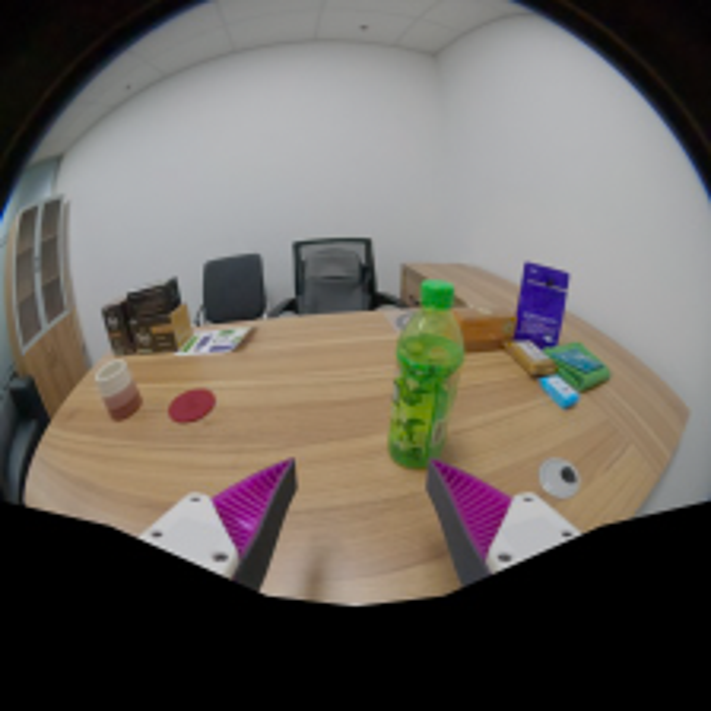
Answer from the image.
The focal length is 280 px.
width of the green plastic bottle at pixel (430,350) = 5 centimetres
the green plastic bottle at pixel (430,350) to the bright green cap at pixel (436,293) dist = 4 centimetres
